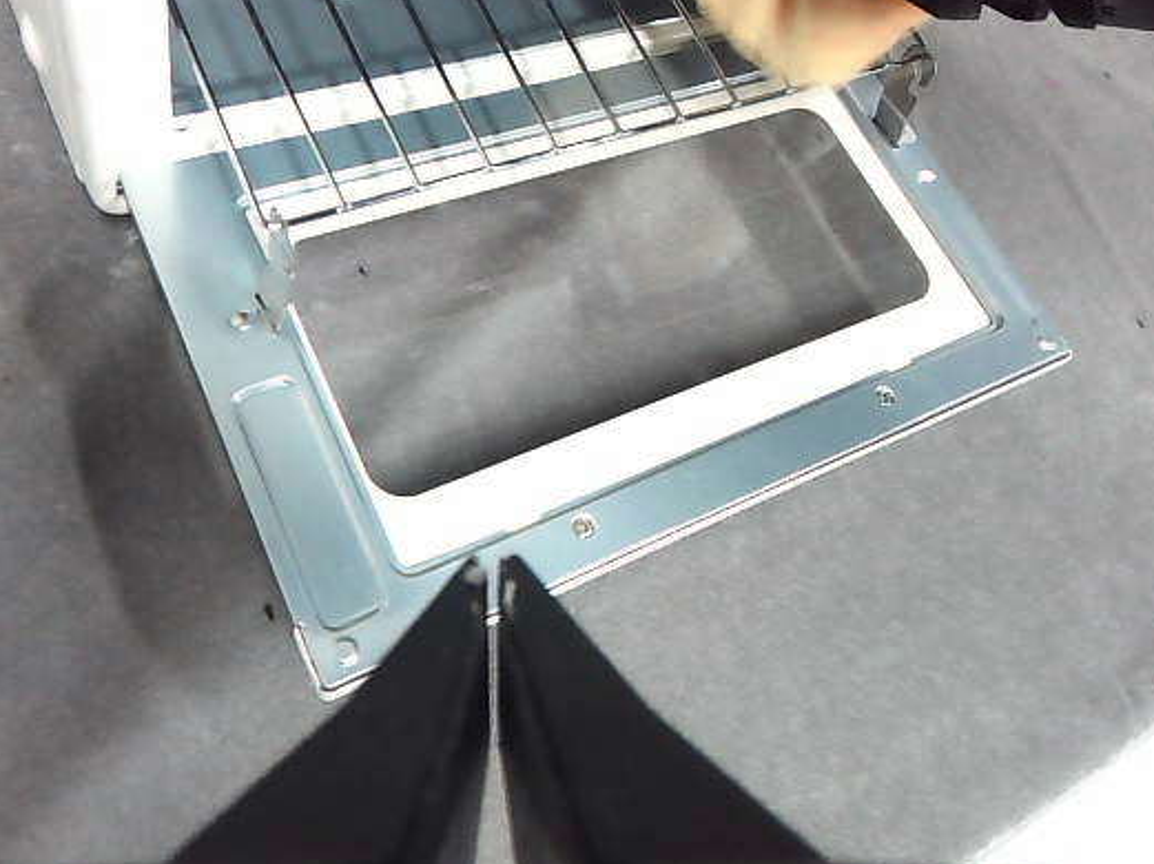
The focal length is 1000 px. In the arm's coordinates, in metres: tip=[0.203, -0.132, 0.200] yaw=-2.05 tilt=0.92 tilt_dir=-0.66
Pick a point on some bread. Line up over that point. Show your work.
Bread: at (796, 12)
Going straight down, the gripper lands at: (349, 766)
Error right in the picture: about 0.106 m
Error up in the picture: about 0.196 m
Picture right, in the arm's axes = (cos(yaw), sin(yaw)) = (cos(-2.05), sin(-2.05)) = (-0.461, -0.887)
Picture up, in the arm's axes = (-sin(yaw), cos(yaw)) = (0.887, -0.461)
Move = error right * picture right + error up * picture up = 0.106 * (-0.461, -0.887) + 0.196 * (0.887, -0.461) = (0.125, -0.184) m
Goal = tip + move = (0.203, -0.132) + (0.125, -0.184) = (0.328, -0.316) m
Length of the move = sqrt(0.125^2 + (-0.184)^2) = 0.222 m
Lined up already (within 0.02 m)? 0.222 >= 0.02, so no
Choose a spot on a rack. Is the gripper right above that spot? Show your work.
Rack: at (421, 1)
Going straight down, the gripper lands at: (349, 766)
Error right in the picture: about 0.003 m
Error up in the picture: about 0.263 m
Picture right, in the arm's axes = (cos(yaw), sin(yaw)) = (cos(-2.05), sin(-2.05)) = (-0.461, -0.887)
Picture up, in the arm's axes = (-sin(yaw), cos(yaw)) = (0.887, -0.461)
Move = error right * picture right + error up * picture up = 0.003 * (-0.461, -0.887) + 0.263 * (0.887, -0.461) = (0.232, -0.124) m
Goal = tip + move = (0.203, -0.132) + (0.232, -0.124) = (0.435, -0.256) m
Length of the move = sqrt(0.232^2 + (-0.124)^2) = 0.263 m
Lined up (within 0.02 m)? 0.263 >= 0.02, so no
